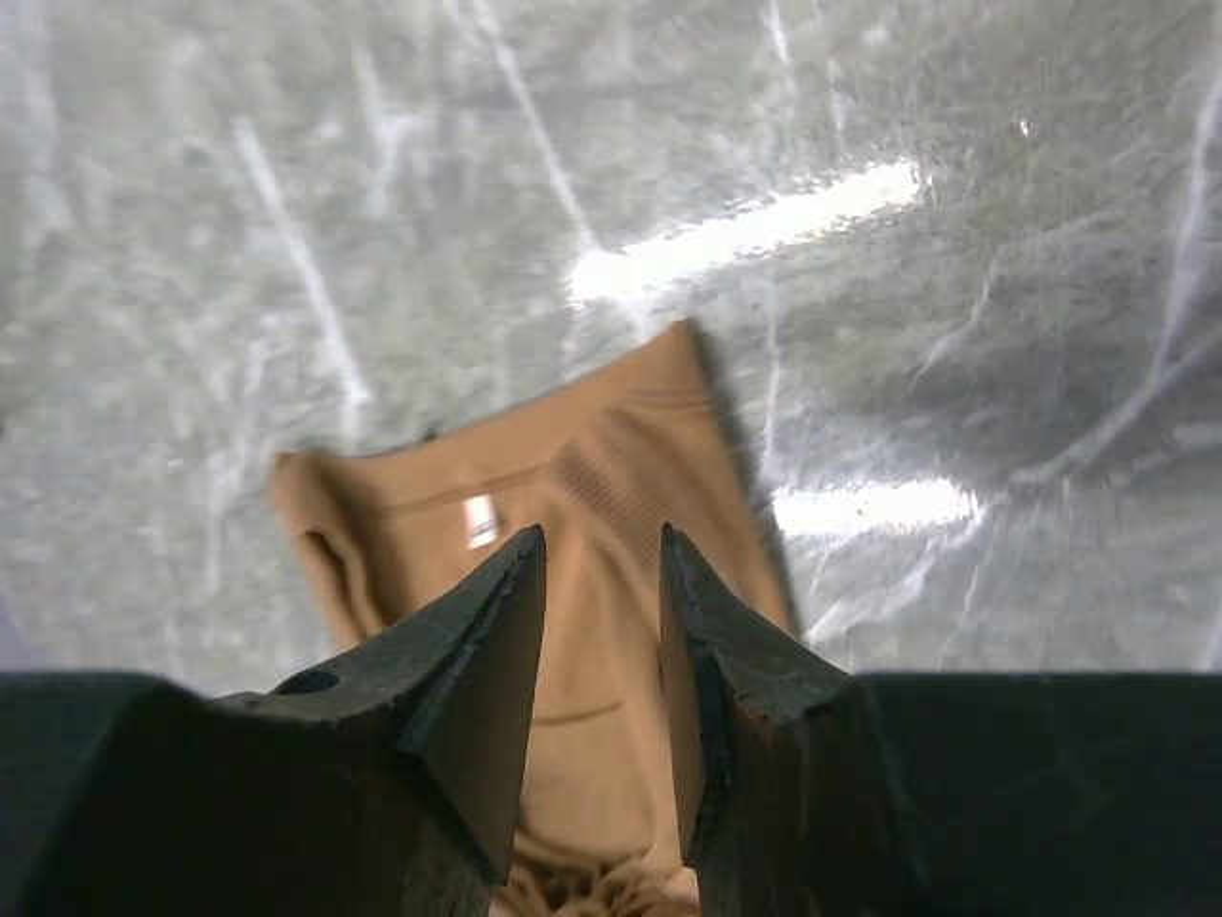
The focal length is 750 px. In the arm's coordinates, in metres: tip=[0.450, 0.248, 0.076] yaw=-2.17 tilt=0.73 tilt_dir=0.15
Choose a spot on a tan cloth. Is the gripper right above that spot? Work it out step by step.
Tan cloth: pixel (617, 457)
Going straight down, the gripper lands at: (716, 464)
Error right in the image ≈ -0.021 m
Error up in the image ≈ 0.002 m
Image right, in the arm's axes = (cos(yaw), sin(yaw)) = (cos(-2.17), sin(-2.17)) = (-0.564, -0.826)
Image up, in the arm's axes = (-sin(yaw), cos(yaw)) = (0.826, -0.564)
Move = error right · image right + error up · image up = -0.021 · (-0.564, -0.826) + 0.002 · (0.826, -0.564) = (0.013, 0.016) m
Target = tip + move = (0.450, 0.248) + (0.013, 0.016) = (0.463, 0.264) m
Distance to move = √(0.013² + 0.016²) = 0.021 m
Lined up (within 0.02 m)? 0.021 ≥ 0.02, so no
